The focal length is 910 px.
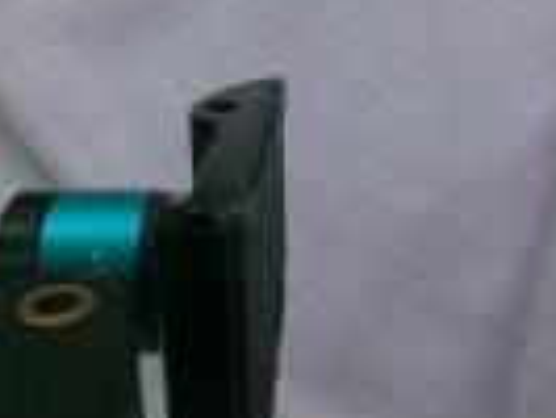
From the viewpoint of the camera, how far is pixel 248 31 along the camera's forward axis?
0.650 ft

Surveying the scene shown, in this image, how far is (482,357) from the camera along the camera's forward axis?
163 millimetres

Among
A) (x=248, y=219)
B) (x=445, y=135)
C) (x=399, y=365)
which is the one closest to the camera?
(x=248, y=219)

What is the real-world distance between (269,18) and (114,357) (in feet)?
0.470

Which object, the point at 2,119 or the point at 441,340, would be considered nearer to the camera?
the point at 441,340

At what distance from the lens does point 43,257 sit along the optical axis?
8.3cm

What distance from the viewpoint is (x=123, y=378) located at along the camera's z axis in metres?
0.065

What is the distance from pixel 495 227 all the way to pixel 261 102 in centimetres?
8.4

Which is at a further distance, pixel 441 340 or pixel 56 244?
pixel 441 340

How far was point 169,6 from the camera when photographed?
0.665 ft

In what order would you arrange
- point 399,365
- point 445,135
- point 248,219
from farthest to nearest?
point 445,135
point 399,365
point 248,219

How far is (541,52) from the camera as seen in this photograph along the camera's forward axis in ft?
0.630

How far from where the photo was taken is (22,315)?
0.072 m

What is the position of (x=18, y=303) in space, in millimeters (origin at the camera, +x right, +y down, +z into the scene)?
(-20, 7, 73)

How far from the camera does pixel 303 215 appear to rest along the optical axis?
0.582ft

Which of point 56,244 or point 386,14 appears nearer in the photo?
point 56,244

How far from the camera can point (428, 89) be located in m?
0.189

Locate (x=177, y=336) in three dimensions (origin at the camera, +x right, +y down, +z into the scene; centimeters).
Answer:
(-0.8, 1.1, 7.9)

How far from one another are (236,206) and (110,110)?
118 millimetres

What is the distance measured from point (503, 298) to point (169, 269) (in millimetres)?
104

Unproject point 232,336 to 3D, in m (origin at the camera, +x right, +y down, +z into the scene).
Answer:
(-0.004, 0.011, 0.079)

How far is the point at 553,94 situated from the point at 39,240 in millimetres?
134
